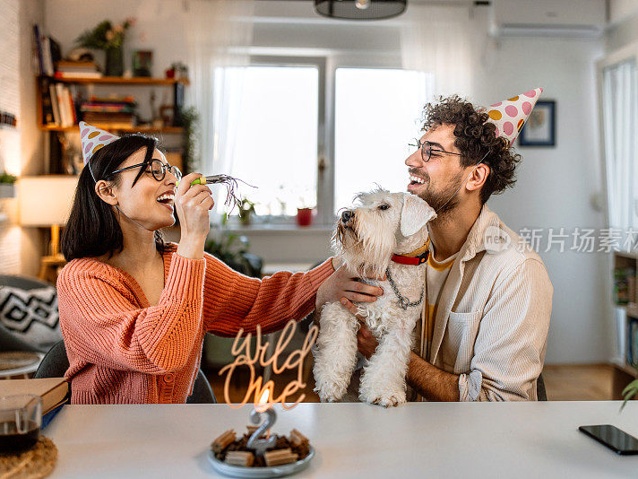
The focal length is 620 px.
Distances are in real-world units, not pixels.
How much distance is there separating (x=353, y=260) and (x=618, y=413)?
703 mm

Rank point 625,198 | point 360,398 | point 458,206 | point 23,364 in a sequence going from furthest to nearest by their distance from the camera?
point 625,198 > point 23,364 > point 458,206 > point 360,398

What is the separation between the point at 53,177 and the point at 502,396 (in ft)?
13.0

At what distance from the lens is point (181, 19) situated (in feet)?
17.7

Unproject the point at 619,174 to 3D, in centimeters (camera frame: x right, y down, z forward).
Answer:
(250, -54, 512)

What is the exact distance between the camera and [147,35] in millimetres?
5380

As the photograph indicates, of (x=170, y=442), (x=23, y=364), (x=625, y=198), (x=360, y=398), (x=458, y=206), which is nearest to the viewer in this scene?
(x=170, y=442)

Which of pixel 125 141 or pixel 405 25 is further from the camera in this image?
pixel 405 25

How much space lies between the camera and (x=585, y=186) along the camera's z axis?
5690 millimetres

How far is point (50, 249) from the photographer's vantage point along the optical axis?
5192 mm

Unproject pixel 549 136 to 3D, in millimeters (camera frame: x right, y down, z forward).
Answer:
(2104, -936, 5623)

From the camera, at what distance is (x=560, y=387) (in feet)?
15.9

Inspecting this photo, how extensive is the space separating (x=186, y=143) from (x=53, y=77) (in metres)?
1.17

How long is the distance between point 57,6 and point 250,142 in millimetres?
1970

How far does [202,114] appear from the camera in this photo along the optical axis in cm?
542

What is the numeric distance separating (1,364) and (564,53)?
5128 millimetres

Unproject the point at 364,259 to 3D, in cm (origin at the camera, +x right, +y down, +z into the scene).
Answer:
(12, 5, 159)

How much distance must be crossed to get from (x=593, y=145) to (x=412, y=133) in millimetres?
1663

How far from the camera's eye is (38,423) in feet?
3.58

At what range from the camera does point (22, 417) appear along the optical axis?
107cm

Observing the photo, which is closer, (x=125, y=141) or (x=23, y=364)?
(x=125, y=141)

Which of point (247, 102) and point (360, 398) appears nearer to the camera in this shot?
point (360, 398)

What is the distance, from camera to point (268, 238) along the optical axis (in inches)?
221
